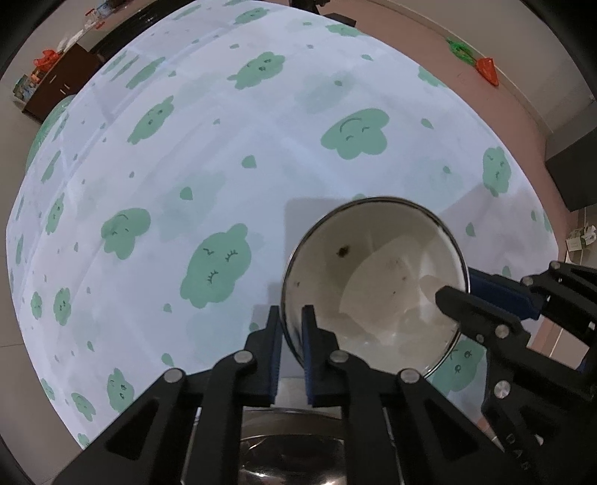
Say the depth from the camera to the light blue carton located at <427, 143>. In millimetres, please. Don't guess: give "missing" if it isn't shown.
missing
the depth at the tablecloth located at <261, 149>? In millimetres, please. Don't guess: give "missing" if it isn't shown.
167 mm
